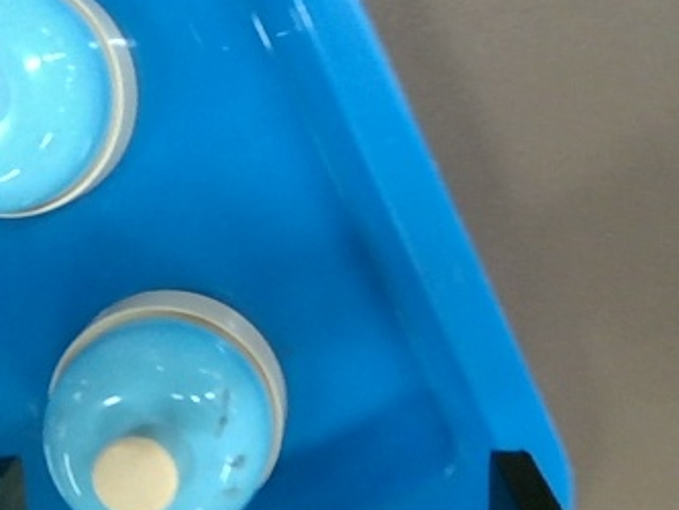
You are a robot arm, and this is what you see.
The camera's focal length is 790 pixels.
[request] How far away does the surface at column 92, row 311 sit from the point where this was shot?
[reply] approximately 22.3 centimetres
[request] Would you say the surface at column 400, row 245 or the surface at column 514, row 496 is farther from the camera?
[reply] the surface at column 400, row 245
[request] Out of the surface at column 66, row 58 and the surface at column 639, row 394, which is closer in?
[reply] the surface at column 66, row 58
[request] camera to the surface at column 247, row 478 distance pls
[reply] approximately 20.0 centimetres
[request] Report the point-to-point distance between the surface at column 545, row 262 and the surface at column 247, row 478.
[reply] approximately 9.8 centimetres
